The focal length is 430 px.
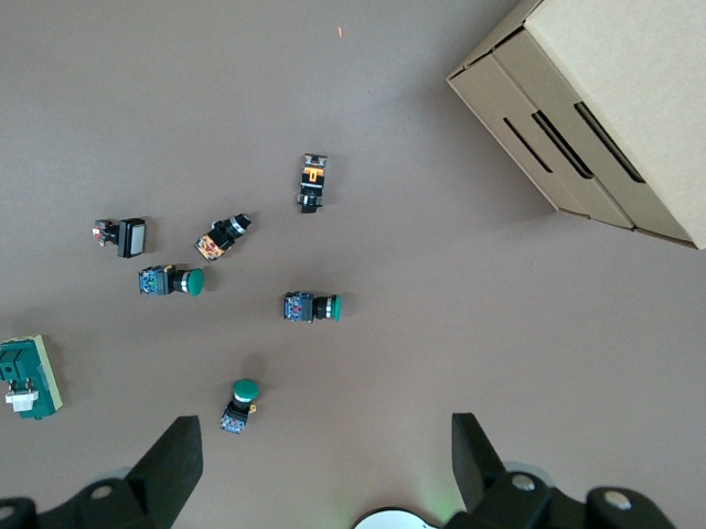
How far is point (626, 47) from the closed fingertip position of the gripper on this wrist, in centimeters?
34.0

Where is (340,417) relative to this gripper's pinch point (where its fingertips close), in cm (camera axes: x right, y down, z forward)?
(-1.3, 17.9, 50.9)

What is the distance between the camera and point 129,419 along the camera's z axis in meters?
0.661

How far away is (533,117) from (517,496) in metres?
0.403

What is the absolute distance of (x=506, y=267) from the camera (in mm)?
617

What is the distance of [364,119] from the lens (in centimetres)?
55.9

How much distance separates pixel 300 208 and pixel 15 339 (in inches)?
17.92

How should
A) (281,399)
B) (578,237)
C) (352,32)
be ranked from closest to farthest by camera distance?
1. (352,32)
2. (578,237)
3. (281,399)

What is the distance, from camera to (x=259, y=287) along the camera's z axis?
0.613 meters

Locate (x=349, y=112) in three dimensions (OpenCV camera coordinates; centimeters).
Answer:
(-0.8, -20.0, 55.6)

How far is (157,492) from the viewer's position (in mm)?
116

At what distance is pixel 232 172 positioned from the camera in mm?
571

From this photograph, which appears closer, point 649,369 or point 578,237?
point 578,237

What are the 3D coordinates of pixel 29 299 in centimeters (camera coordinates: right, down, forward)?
(-46.9, 4.7, 60.7)

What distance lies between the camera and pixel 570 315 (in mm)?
640

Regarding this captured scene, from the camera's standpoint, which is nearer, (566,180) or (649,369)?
(566,180)

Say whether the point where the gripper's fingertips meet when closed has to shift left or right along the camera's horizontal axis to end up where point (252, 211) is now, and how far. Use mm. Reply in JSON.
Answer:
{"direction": "left", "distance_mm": 131}

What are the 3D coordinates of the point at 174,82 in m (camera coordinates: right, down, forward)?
(-0.230, -0.235, 0.540)

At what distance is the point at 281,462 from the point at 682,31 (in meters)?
0.717

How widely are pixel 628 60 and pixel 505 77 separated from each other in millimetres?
108

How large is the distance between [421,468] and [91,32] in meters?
0.784

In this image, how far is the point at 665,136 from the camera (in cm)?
33.0

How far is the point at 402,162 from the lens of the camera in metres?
0.574

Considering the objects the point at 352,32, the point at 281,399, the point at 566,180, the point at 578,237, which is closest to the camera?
the point at 566,180

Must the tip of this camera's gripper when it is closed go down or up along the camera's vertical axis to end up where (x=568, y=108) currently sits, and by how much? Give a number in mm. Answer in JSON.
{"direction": "up", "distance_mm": 191}

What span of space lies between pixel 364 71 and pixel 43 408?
2.162ft
